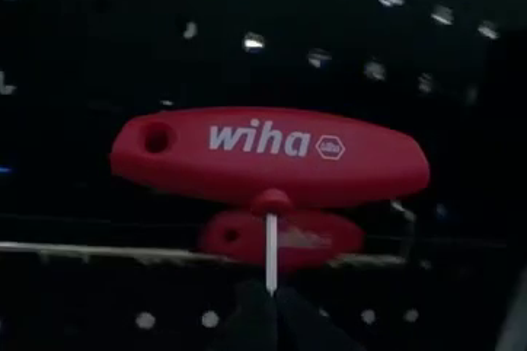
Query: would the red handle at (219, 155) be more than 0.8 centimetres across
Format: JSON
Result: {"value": true}
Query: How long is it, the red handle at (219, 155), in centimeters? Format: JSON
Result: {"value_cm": 7.8}
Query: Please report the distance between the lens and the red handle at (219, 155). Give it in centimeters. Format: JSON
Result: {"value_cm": 11.2}
